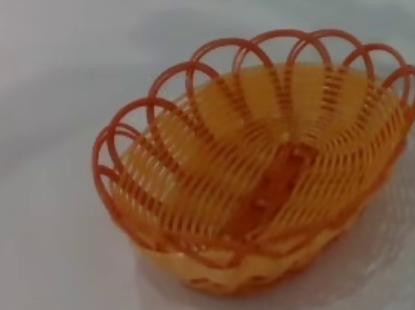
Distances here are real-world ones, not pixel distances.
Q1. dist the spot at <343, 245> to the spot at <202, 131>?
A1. From the spot at <343, 245> to the spot at <202, 131> it is 0.090 meters.

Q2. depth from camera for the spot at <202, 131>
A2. Measured from the camera, the spot at <202, 131> is 0.439 meters away.

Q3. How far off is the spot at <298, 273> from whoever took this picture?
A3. Measured from the camera, the spot at <298, 273> is 0.379 meters away.

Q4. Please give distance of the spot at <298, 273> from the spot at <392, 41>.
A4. The real-world distance between the spot at <298, 273> and the spot at <392, 41> is approximately 0.220 meters.

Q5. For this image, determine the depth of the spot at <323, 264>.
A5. Along the camera's viewing axis, the spot at <323, 264> is 0.383 meters out.

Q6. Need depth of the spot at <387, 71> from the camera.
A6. Measured from the camera, the spot at <387, 71> is 0.518 meters away.

